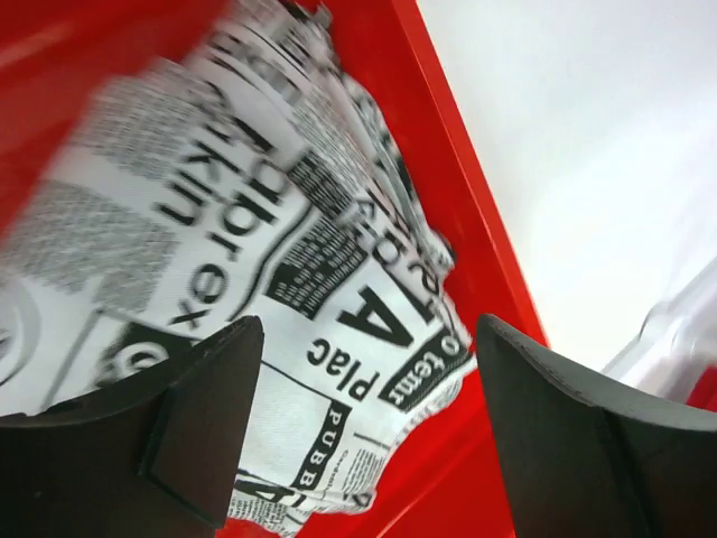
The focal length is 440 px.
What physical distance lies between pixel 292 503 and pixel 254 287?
0.481 ft

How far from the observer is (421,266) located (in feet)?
0.892

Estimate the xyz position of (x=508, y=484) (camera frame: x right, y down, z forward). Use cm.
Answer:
(3.8, 5.6, 11.4)

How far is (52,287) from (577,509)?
172 millimetres

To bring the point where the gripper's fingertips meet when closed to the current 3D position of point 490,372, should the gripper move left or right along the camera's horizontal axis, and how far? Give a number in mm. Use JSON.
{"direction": "right", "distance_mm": 37}

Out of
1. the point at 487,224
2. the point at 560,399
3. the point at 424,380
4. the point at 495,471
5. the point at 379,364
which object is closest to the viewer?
the point at 560,399

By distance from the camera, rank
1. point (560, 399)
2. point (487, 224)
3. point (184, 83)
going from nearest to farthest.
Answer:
point (560, 399) → point (184, 83) → point (487, 224)

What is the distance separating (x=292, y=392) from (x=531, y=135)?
27.1 centimetres

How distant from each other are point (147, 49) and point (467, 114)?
0.689ft

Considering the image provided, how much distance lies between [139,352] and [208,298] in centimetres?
3.6

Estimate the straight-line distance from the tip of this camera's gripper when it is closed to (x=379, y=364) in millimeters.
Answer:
121

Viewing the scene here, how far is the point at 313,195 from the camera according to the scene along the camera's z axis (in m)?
0.228

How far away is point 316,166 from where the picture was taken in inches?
9.00

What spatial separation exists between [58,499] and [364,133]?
22.4 cm

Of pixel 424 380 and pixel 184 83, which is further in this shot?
pixel 424 380

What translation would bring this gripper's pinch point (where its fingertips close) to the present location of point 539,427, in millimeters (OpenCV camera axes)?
(36, 14, -58)

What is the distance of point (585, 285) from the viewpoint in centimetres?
41.9

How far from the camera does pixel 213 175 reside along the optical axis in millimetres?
191

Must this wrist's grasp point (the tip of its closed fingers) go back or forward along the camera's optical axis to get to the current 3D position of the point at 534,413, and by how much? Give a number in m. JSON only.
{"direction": "back", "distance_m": 0.055}

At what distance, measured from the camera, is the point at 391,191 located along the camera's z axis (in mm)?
262

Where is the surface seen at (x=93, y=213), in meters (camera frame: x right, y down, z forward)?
(-0.100, -0.021, 0.160)

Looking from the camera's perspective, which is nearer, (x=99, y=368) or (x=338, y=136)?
(x=99, y=368)

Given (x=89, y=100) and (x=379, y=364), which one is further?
(x=379, y=364)

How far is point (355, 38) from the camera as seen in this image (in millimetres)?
218

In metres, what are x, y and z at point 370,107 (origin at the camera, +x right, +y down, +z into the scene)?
(0.003, -0.090, 0.242)

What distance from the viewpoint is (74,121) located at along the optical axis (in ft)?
0.694

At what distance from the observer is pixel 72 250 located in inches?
6.18
